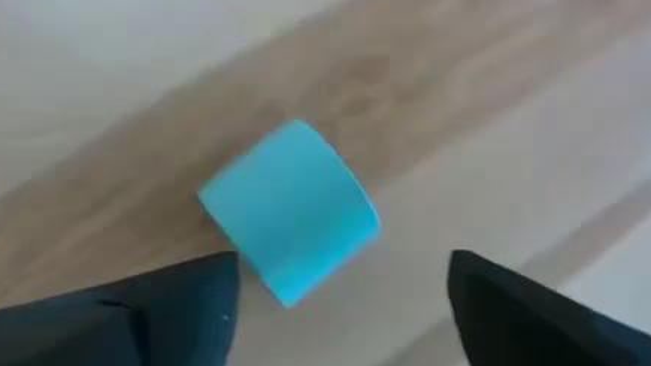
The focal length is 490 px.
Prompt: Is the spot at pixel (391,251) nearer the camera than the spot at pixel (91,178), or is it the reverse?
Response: the spot at pixel (91,178)

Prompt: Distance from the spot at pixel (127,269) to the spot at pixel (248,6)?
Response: 2.7 inches

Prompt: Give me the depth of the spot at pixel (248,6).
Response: 4.4 inches

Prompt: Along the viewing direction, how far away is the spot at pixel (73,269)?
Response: 4.3 inches

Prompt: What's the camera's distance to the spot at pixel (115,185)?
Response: 4.3 inches

